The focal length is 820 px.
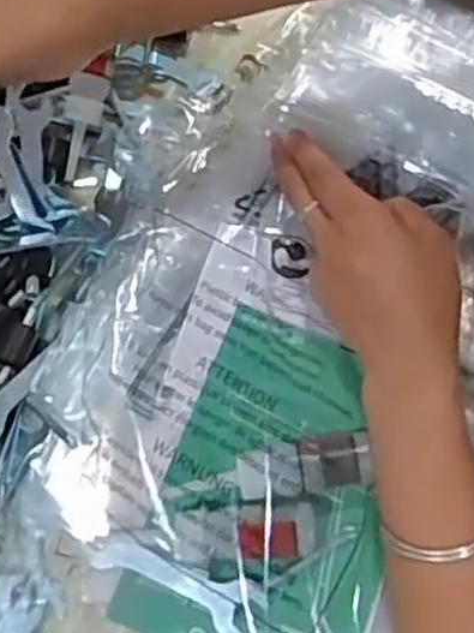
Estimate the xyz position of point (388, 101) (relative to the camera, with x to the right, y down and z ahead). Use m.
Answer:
(0.093, -0.133, 0.494)

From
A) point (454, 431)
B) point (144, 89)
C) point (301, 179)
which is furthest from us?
point (144, 89)

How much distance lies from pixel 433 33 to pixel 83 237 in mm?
255

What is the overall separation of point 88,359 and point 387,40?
10.52 inches

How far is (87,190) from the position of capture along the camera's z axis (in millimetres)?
524

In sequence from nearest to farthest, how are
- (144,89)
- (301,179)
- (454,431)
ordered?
(454,431) < (301,179) < (144,89)

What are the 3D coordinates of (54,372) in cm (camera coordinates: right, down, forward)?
(-10.2, 3.0, 47.4)

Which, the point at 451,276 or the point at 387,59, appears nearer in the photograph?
the point at 451,276

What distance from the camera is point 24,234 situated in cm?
51.0

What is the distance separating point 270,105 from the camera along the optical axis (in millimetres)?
498

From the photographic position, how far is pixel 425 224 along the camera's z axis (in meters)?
0.43

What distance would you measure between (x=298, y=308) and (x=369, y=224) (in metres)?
0.08

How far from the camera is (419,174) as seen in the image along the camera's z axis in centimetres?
49.2

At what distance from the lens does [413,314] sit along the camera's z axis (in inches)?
15.97

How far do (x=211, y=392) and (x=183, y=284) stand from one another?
7.1 cm

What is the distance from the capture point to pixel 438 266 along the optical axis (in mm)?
418

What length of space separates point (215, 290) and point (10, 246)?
13.8cm

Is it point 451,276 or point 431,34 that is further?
point 431,34

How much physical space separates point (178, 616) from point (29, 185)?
0.848ft

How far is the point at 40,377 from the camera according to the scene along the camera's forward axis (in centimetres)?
47.6

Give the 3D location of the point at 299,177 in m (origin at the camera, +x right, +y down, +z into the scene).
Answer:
(0.035, -0.078, 0.456)

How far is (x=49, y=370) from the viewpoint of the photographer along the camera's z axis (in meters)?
0.48
